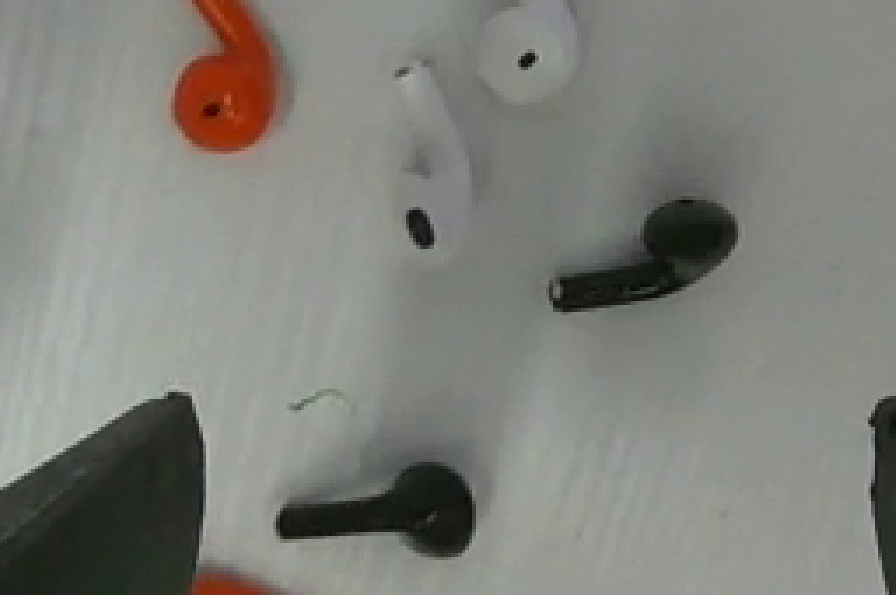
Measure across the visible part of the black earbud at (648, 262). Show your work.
Real span ≈ 2.9 cm
Endpoints: (578, 310), (726, 211)
Apparent span = √((726 - 578)² + (310 - 211)²) = 178 px
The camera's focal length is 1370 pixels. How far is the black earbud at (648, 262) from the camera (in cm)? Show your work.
Depth = focal length × real span / apparent span = 1370 × 2.9 / 178 = 22.3 cm
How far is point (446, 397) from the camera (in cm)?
23.1
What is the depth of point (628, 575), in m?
0.240
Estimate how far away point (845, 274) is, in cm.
23.7
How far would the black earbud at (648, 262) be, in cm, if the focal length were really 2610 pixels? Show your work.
Depth = focal length × real span / apparent span = 2610 × 2.9 / 178 = 42.5 cm
